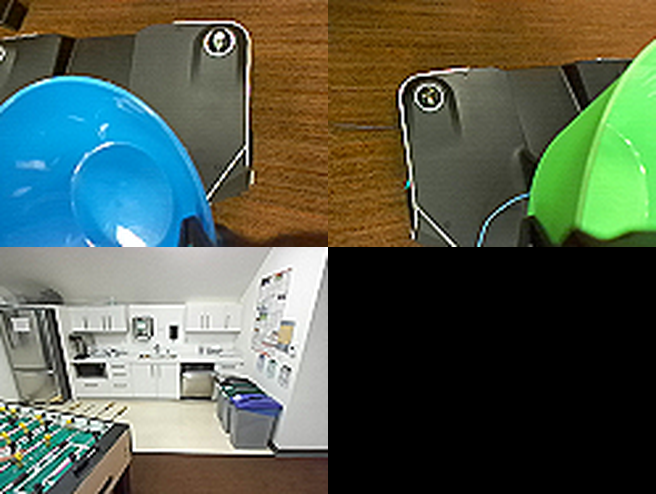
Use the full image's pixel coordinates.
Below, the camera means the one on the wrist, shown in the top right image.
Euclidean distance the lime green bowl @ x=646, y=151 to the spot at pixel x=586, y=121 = 9cm
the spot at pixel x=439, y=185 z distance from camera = 43cm
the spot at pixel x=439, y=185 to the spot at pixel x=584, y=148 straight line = 35cm
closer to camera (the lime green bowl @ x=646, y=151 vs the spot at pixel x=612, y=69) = The lime green bowl @ x=646, y=151
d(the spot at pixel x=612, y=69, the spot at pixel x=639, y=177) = 52cm
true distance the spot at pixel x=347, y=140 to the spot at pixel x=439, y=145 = 38cm
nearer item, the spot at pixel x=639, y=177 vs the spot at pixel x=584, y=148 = The spot at pixel x=584, y=148
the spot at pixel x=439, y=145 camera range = 45cm
